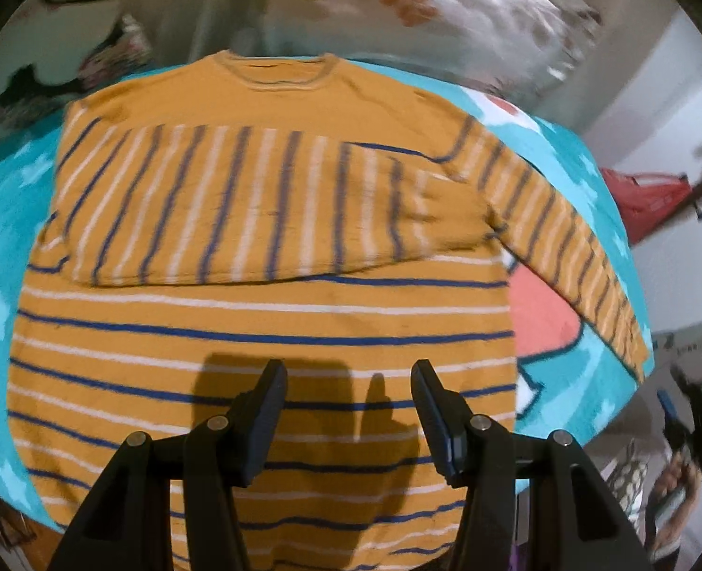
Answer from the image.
Input: What's the depth of pixel <534, 206> in this frame?
Output: 24.5 centimeters
Input: What's the depth of pixel <354, 90> in this frame?
Output: 25.4 centimeters
Input: What's the depth of pixel <494, 166> in this frame?
Output: 25.4 centimeters
Input: What's the depth of pixel <550, 256> in this frame?
Output: 23.9 centimeters
Input: What's the depth of pixel <302, 211> in this frame?
Output: 19.1 centimeters
Input: What's the depth of pixel <268, 385> in this frame?
Output: 9.3 centimeters
Input: Less than 40 centimeters from the camera: is that where pixel <257, 367> is?
Output: Yes
